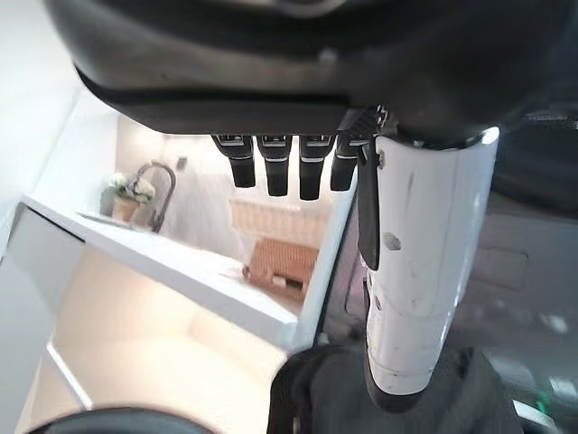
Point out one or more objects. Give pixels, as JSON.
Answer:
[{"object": "white shelf", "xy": [172, 270]}]

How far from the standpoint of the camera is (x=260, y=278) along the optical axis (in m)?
0.690

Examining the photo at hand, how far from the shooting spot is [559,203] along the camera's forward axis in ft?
1.076
